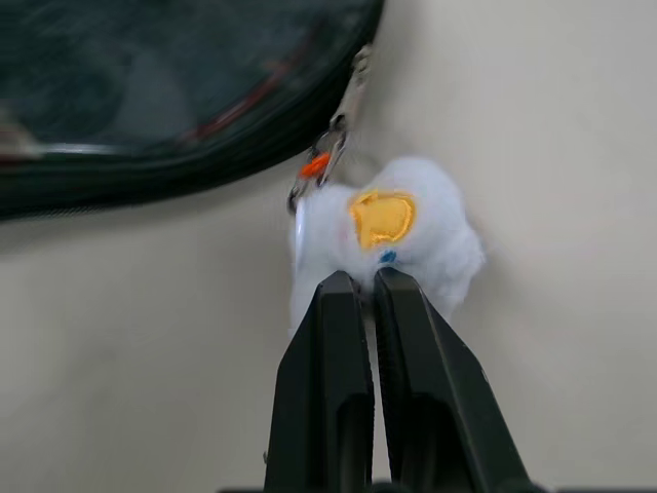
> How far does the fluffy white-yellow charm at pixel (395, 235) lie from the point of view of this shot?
about 9.6 centimetres
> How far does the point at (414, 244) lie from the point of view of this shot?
about 9.8 centimetres
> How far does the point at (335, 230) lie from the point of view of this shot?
about 10.2 centimetres
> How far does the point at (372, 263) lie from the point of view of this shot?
about 9.5 centimetres
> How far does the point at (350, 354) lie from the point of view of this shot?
about 6.5 centimetres
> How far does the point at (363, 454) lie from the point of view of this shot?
about 6.4 centimetres
